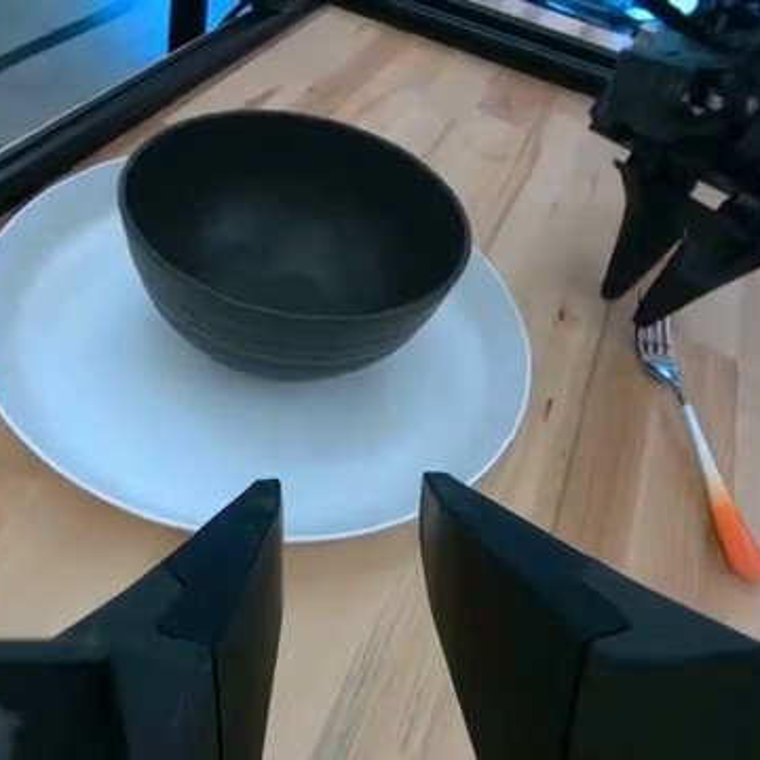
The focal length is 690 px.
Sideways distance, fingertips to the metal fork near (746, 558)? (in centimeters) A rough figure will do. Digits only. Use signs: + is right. 19
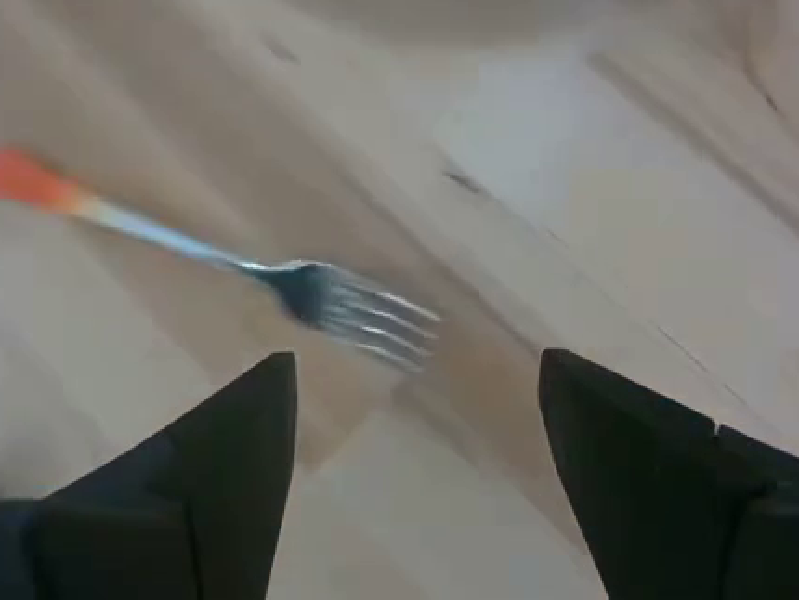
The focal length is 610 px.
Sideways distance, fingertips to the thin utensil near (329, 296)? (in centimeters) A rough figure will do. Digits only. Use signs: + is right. -2
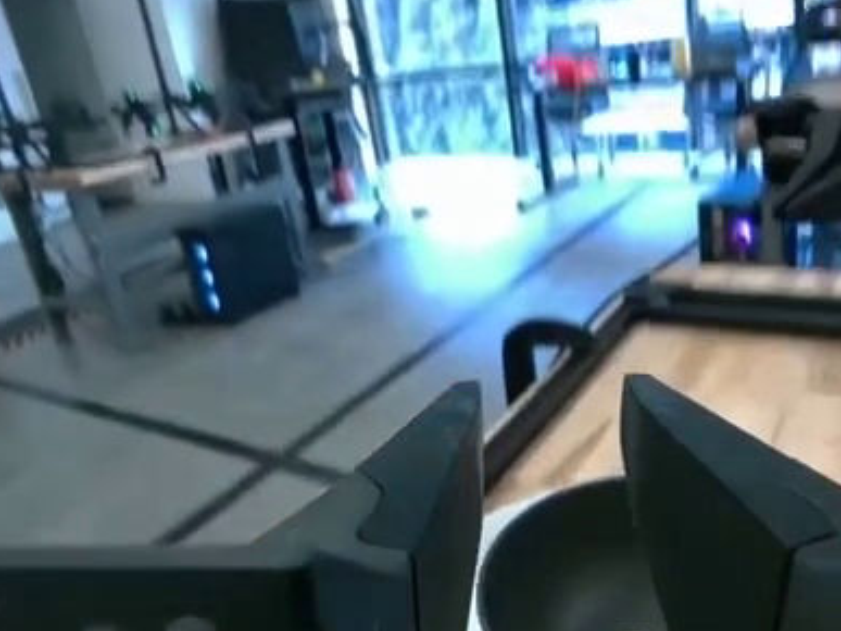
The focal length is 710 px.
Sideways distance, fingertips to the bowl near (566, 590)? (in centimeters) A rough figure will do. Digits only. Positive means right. 3
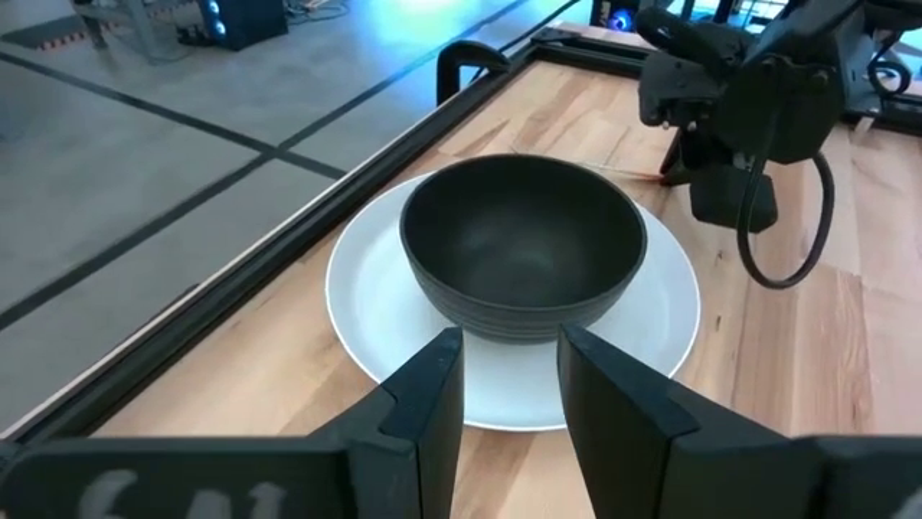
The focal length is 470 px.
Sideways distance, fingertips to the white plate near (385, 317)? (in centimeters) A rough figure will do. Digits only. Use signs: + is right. -7
